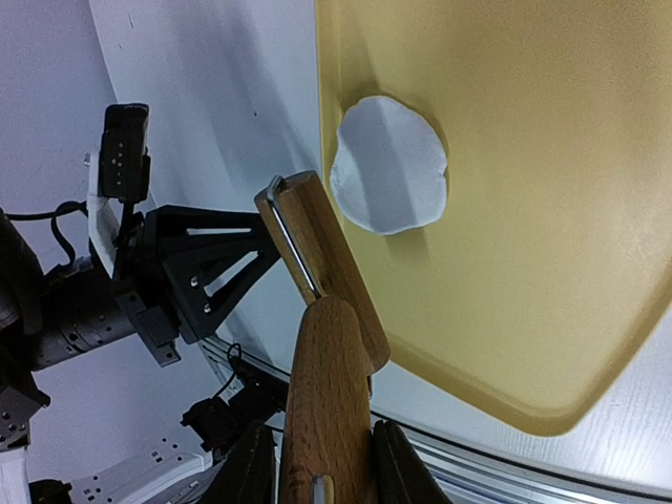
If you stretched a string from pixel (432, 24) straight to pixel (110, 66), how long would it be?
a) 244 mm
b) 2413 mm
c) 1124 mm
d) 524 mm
d) 524 mm

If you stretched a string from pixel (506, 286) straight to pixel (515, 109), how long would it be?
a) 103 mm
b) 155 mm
a) 103 mm

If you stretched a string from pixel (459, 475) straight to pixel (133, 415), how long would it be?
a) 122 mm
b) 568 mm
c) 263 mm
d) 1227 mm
b) 568 mm

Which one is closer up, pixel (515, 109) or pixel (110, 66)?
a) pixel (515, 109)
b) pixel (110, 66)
a) pixel (515, 109)

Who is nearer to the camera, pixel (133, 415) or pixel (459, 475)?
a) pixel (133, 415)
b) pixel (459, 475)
b) pixel (459, 475)

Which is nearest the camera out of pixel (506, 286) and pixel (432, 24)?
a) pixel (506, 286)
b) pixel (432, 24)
b) pixel (432, 24)

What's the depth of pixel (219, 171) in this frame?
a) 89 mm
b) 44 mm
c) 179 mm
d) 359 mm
d) 359 mm

